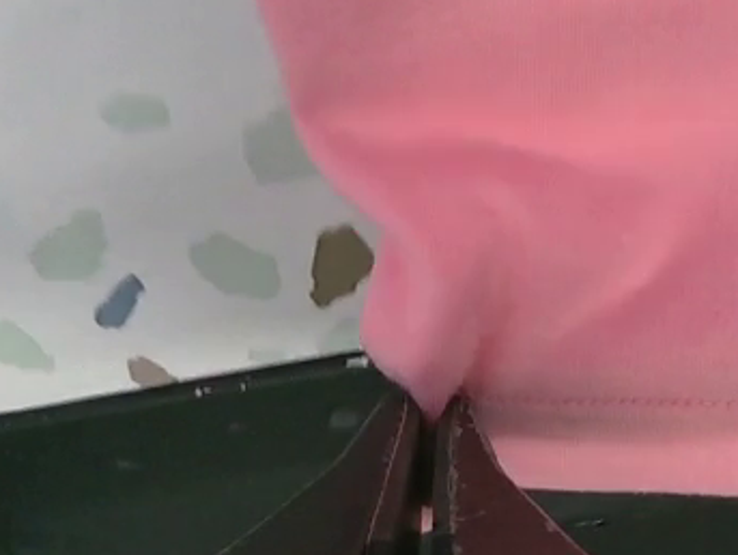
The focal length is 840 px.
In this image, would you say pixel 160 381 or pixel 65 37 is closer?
pixel 65 37

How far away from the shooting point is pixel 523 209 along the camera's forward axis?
0.441ft

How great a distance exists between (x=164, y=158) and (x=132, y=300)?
36 millimetres

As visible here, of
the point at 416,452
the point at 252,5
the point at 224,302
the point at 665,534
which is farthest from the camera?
the point at 665,534

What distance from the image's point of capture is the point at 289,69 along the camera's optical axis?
0.446 feet

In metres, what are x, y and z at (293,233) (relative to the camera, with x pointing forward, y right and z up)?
(0.161, -0.014, 0.008)

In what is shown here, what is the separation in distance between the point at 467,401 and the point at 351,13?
0.065 m

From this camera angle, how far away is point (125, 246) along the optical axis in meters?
0.167

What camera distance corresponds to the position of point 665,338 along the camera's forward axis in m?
0.139

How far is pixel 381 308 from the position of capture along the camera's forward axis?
0.515 ft

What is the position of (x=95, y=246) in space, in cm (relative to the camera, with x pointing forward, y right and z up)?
(16.8, -5.2, 0.6)

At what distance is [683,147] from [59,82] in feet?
0.338

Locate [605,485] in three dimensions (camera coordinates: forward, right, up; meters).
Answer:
(0.154, 0.045, -0.039)

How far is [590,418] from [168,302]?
0.285 ft

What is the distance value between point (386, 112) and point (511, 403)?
0.056 m

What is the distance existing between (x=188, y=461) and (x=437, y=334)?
8.8 centimetres

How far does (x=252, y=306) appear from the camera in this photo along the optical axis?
6.84 inches

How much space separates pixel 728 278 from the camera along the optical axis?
0.133 meters

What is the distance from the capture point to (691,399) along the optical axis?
14.3 cm

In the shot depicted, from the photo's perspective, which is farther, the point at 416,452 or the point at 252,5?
the point at 252,5

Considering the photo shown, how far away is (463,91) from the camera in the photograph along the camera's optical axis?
0.131m

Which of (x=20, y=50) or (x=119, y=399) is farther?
(x=119, y=399)

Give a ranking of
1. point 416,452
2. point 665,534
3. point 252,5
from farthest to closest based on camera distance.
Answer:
point 665,534 → point 252,5 → point 416,452
